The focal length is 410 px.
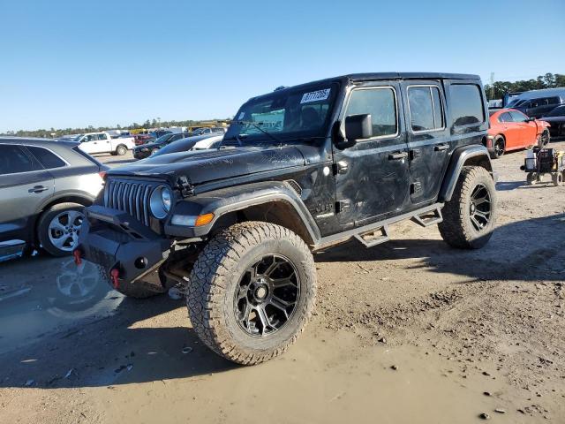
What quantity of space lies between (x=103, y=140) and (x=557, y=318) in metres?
32.3

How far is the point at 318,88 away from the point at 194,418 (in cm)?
286

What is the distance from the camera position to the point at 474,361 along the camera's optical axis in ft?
9.12

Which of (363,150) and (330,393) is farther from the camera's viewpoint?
(363,150)

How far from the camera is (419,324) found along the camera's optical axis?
334 cm

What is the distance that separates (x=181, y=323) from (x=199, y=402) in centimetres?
115

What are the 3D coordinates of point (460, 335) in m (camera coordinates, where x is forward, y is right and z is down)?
(3.12, 1.34, 0.93)

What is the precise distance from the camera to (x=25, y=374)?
9.80 ft

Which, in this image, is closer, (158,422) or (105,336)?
(158,422)

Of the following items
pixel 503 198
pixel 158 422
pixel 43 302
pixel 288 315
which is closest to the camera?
pixel 158 422

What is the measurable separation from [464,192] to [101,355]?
4.04m

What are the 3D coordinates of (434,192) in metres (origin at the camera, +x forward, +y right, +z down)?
(4.49, 1.66, -0.22)

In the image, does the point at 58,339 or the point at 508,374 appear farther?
the point at 58,339

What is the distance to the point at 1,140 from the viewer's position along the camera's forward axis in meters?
5.60

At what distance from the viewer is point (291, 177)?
323 centimetres

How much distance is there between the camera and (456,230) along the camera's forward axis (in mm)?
4793

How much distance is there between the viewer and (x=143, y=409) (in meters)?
2.52

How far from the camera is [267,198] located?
9.63ft

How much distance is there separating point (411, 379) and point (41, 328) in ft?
10.5

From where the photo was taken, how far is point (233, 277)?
8.90 feet

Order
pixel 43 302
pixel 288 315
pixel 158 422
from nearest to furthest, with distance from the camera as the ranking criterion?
1. pixel 158 422
2. pixel 288 315
3. pixel 43 302

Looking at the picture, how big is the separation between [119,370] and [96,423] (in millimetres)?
556

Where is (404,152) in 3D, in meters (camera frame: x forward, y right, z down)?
(4.04, 1.20, -0.58)
